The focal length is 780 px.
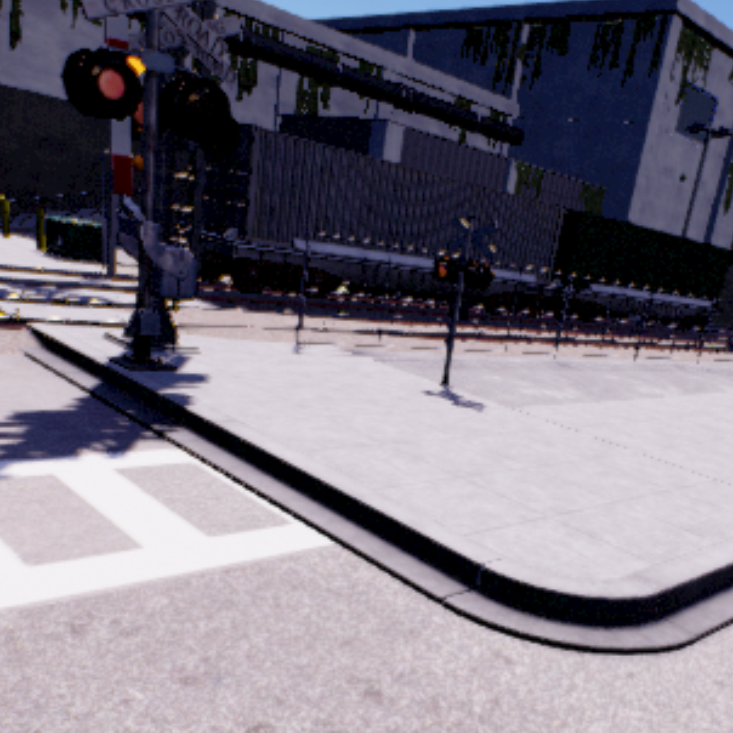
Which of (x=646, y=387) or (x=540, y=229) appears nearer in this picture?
(x=646, y=387)

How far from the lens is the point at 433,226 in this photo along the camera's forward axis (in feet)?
80.6

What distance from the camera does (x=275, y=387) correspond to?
456 inches

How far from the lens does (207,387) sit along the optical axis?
1095 cm

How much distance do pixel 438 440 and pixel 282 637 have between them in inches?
199

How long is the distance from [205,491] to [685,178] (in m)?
45.9

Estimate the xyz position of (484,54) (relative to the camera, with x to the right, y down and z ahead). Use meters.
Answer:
(7.71, -18.81, 52.36)

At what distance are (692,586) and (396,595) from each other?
2651 millimetres

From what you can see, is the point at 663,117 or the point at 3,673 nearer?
the point at 3,673

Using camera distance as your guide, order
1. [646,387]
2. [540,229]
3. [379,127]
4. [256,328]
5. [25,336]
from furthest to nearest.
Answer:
[379,127]
[540,229]
[646,387]
[256,328]
[25,336]

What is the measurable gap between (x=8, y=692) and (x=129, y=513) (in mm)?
2754

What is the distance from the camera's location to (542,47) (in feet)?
160

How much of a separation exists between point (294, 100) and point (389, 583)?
3772cm

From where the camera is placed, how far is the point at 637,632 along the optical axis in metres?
5.56

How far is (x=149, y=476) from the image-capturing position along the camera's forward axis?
7.90 metres

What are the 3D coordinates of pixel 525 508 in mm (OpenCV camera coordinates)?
(1617, 1446, 7601)

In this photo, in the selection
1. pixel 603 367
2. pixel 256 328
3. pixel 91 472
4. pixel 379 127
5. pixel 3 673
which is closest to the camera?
pixel 3 673

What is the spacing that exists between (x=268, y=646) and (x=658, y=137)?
149 feet

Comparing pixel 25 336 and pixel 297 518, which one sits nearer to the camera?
pixel 297 518

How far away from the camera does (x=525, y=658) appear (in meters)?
5.11

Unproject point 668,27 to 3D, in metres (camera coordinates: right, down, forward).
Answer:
(15.70, -16.90, 42.08)

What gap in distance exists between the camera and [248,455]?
8.61m

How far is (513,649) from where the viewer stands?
17.2ft
